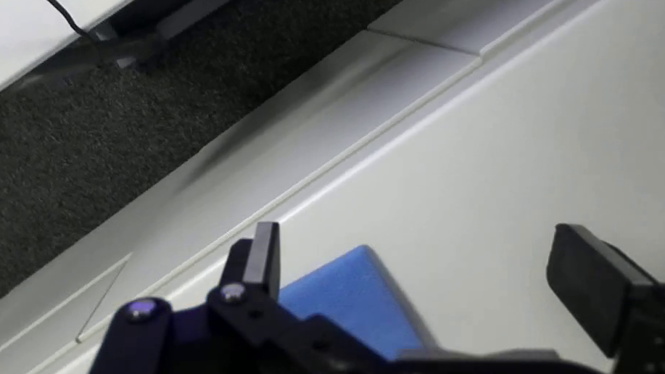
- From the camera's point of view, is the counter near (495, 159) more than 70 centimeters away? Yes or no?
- No.
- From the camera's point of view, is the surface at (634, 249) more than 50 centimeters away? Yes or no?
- No.
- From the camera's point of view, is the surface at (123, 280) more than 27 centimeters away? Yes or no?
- Yes.
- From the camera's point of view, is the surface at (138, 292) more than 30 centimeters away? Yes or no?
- Yes.
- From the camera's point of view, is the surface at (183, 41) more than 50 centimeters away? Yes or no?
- Yes.
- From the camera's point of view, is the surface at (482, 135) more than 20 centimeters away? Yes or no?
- Yes.
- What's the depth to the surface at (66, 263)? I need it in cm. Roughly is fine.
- 101 centimeters.
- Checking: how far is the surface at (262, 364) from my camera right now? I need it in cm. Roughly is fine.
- 10 centimeters.
